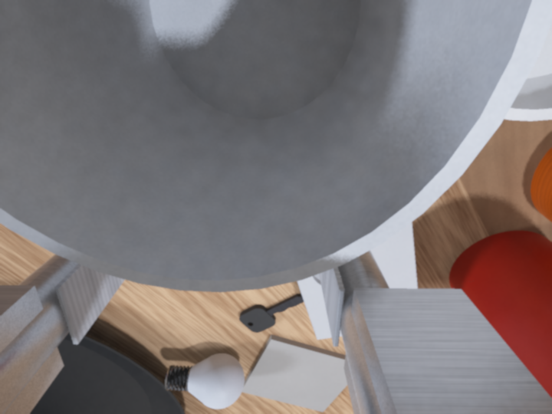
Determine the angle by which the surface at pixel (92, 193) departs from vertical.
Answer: 0 degrees.
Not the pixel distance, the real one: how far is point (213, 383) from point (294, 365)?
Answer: 6.2 cm.
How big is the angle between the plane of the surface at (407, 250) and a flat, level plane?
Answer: 0 degrees.
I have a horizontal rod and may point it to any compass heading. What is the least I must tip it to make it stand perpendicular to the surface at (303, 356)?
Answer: 90 degrees.
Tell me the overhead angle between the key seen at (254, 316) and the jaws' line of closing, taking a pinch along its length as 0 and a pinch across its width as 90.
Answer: 37 degrees.
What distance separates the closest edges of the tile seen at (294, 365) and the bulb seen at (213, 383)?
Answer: 1.0 cm.
